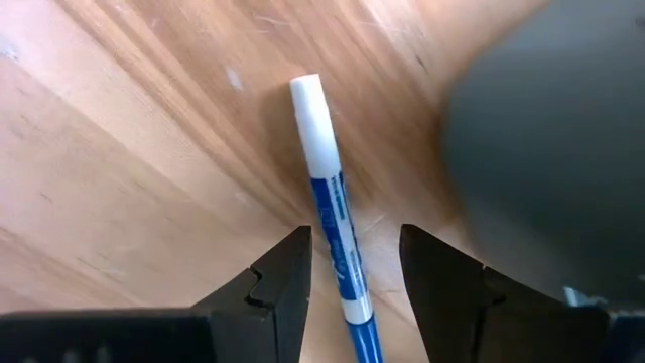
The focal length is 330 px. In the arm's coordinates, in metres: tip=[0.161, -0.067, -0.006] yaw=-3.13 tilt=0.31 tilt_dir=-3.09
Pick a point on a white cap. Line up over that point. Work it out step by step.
White cap: at (317, 131)
Going straight down, the gripper lands at: (351, 226)
Gap right in the picture ≈ -0.012 m
Gap up in the picture ≈ 0.034 m
Picture right, in the arm's axes = (cos(yaw), sin(yaw)) = (cos(-3.13), sin(-3.13)) = (-1.000, -0.012)
Picture up, in the arm's axes = (-sin(yaw), cos(yaw)) = (0.012, -1.000)
Move = gap right × picture right + gap up × picture up = -0.012 × (-1.000, -0.012) + 0.034 × (0.012, -1.000) = (0.012, -0.034) m
New position = tip + move = (0.161, -0.067) + (0.012, -0.034) = (0.173, -0.101) m
Length of the move = √(0.012² + (-0.034)²) = 0.036 m
Lined up before moving (within 0.02 m)? 0.036 ≥ 0.02, so no
